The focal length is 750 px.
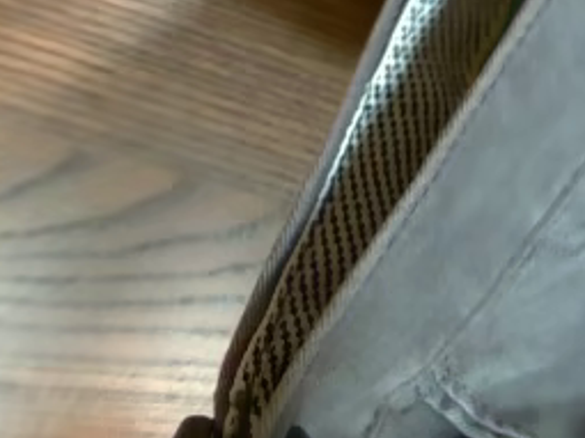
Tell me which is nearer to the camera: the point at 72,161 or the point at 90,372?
the point at 72,161

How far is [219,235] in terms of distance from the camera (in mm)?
226

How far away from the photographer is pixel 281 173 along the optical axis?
8.74 inches

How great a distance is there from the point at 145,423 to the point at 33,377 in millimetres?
40

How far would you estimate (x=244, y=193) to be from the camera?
0.222m

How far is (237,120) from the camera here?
0.701 ft

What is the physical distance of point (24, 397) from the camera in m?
0.235

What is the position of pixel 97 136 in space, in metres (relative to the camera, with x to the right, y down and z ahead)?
(-0.056, -0.024, 0.208)

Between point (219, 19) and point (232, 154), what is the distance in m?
0.039

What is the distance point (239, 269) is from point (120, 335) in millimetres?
43

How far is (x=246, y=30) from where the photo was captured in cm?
20.5

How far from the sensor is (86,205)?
0.705ft

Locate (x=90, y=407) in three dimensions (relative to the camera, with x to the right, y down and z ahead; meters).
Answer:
(-0.066, 0.061, 0.241)

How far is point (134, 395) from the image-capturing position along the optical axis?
24.2cm

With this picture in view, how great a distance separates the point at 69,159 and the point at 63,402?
82 mm

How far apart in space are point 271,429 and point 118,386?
164 millimetres

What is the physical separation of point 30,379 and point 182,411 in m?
0.050

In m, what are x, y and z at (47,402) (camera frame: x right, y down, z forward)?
(-0.079, 0.059, 0.237)

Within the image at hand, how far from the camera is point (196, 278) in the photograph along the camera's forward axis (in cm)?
23.0
